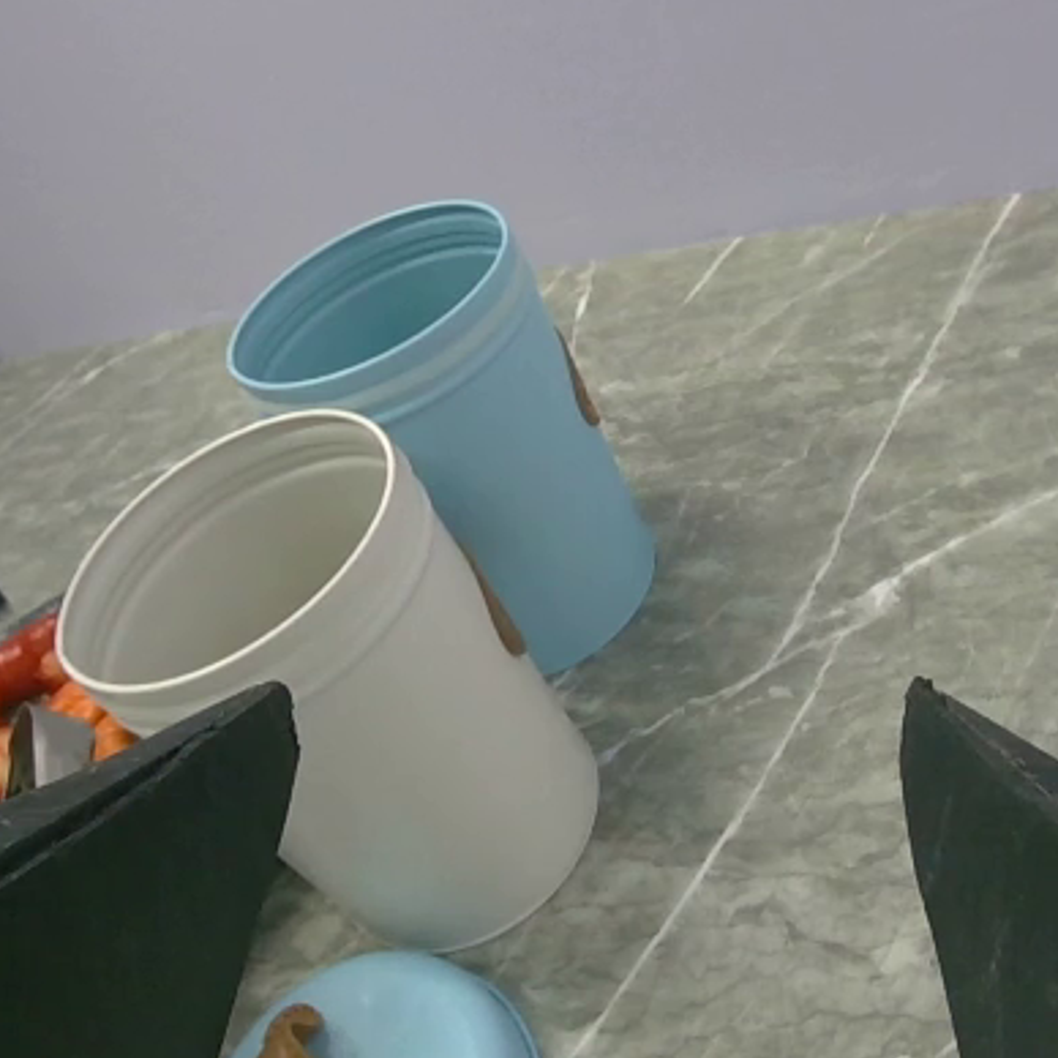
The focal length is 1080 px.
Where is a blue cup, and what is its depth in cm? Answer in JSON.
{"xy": [385, 293], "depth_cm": 41.5}
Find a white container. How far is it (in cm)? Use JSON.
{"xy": [290, 557], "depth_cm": 35.5}
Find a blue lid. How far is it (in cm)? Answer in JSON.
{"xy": [429, 1051], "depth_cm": 31.0}
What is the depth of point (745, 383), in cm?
51.7
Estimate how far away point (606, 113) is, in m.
0.582
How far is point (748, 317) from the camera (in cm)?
55.4
